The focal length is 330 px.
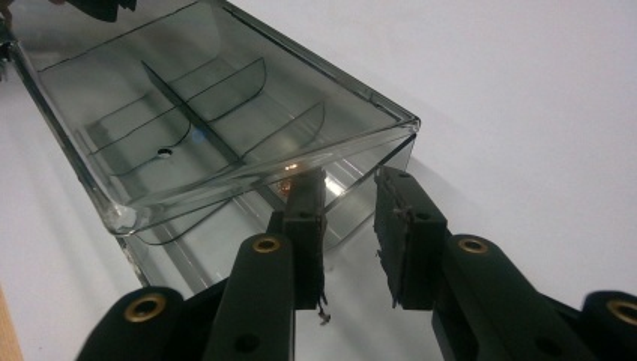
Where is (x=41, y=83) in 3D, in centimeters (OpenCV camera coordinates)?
(-14.9, -5.2, 17.4)

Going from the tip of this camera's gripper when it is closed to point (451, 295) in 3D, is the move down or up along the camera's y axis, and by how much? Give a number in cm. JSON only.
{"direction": "down", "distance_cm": 1.7}

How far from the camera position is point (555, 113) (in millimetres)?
207

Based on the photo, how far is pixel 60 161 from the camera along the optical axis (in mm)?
205

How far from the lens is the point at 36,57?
271 millimetres

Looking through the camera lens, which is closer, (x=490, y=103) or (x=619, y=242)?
(x=619, y=242)

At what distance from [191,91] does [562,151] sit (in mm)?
244

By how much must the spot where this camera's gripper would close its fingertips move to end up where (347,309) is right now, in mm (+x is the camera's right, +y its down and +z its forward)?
(5, 51, 34)

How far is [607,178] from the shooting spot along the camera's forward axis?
0.18 m

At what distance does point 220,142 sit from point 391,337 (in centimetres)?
14.6

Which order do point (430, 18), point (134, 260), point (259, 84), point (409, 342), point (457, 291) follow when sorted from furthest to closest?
point (430, 18)
point (259, 84)
point (134, 260)
point (409, 342)
point (457, 291)

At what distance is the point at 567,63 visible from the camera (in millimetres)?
234

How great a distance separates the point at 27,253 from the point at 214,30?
179mm

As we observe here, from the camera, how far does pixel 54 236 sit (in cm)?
17.5

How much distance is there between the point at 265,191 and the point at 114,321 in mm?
128

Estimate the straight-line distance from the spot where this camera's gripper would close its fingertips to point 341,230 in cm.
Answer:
5.7

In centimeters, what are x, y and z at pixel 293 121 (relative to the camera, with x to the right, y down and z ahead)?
(-1.5, -3.7, 20.7)

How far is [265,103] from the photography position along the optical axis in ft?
0.73

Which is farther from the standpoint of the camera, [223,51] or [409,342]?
[223,51]

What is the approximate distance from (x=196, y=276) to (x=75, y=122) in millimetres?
151

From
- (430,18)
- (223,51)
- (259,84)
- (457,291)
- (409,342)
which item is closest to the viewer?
(457,291)

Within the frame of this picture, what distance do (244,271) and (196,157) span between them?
0.495 feet

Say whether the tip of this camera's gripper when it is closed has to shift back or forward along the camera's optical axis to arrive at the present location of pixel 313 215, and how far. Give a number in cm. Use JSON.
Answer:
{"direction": "back", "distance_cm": 3.4}

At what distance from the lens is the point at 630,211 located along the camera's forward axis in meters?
0.17

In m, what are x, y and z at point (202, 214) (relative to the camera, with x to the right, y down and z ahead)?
(-0.062, 0.018, 0.175)

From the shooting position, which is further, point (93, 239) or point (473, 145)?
point (473, 145)

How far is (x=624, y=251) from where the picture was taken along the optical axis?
0.15m
